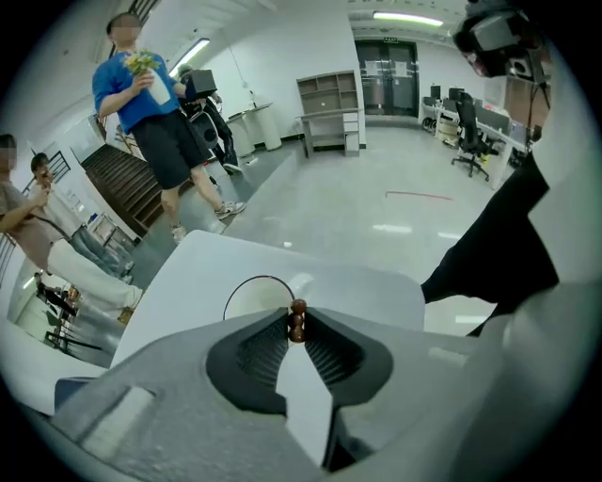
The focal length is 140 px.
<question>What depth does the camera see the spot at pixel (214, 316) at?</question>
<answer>0.8 feet.</answer>
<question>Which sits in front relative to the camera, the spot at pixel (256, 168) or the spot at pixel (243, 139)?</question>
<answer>The spot at pixel (256, 168).</answer>
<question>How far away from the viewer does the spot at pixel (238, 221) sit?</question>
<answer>3.9 feet.</answer>
